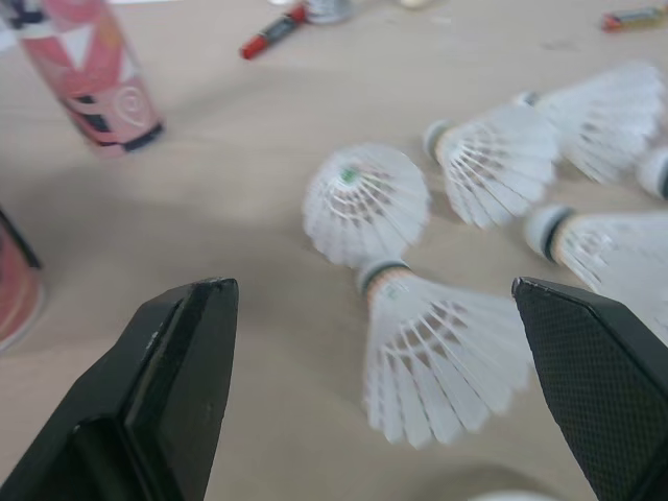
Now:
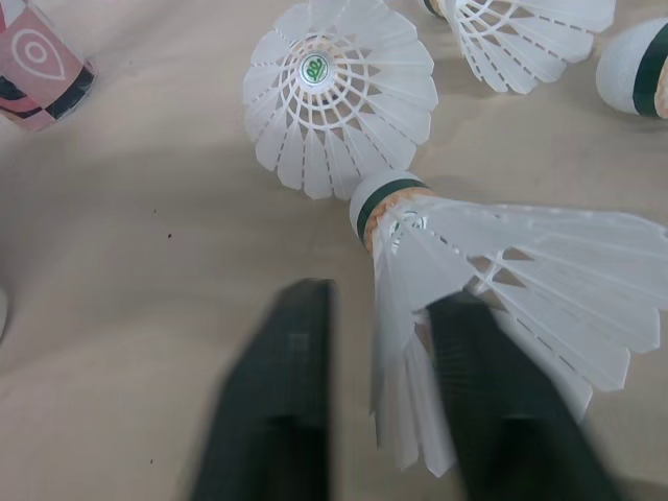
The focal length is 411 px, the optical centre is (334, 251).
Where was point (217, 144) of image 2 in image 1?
[253, 206]
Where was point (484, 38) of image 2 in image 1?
[463, 185]
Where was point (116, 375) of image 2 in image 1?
hidden
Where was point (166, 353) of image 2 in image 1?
hidden
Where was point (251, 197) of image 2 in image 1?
[271, 251]
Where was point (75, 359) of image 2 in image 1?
[107, 340]
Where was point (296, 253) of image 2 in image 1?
[300, 299]
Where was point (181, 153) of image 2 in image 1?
[222, 205]
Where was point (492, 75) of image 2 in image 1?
[463, 211]
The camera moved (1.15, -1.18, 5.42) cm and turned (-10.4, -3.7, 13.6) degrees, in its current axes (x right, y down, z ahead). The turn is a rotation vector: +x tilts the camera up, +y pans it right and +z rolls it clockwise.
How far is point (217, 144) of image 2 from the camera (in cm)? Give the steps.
Match in image 1: (253, 206)
Lens distortion: small
Corrected for the turn = (253, 206) rotated by (10.4, 3.7, -13.6) degrees = (260, 148)
Parallax in x = 260 - 217 = 43 px
Pixels from centre = 260 - 334 = -74 px
Depth = (focal length * move right - pixels from centre * move ahead) / parallax = (411 * 1.15 - (-74) * 5.42) / 43 = (472.65 - (-401.08)) / 43 = 873.73 / 43 = 20.3 cm
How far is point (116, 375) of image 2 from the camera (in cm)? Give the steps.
Match in image 1: hidden, so can't triangulate
Estimated depth ~ 14.5 cm
